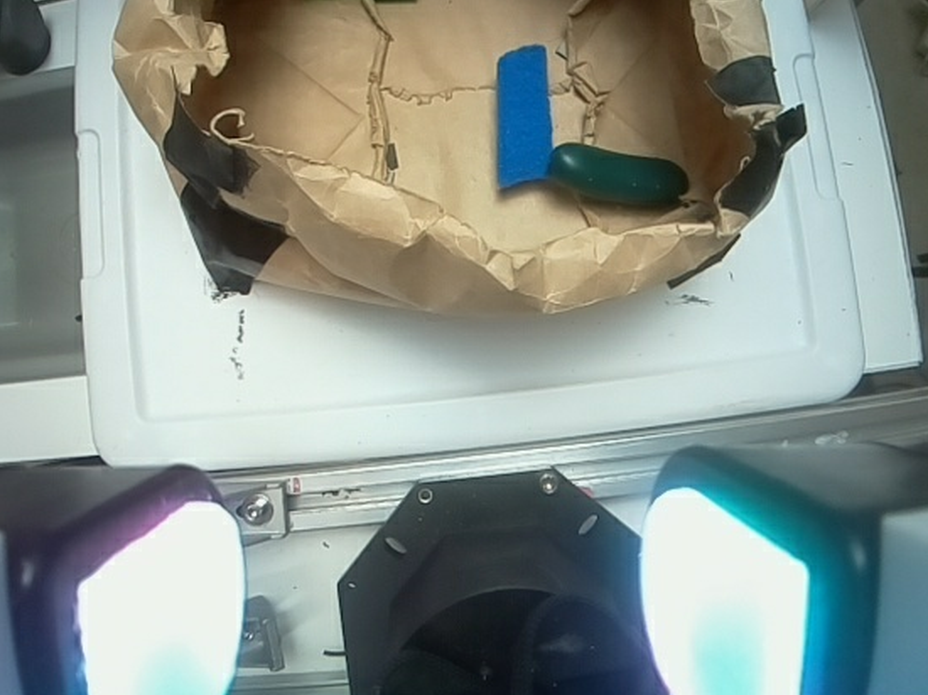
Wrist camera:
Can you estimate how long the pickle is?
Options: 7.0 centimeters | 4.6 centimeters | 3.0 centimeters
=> 7.0 centimeters
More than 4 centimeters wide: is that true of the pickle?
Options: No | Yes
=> No
